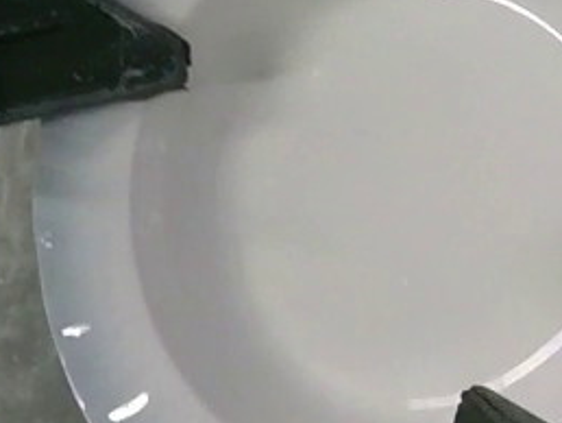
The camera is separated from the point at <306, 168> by 251 mm.
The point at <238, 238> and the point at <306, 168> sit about 30 mm from each other.
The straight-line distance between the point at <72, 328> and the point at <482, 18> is 143 mm.
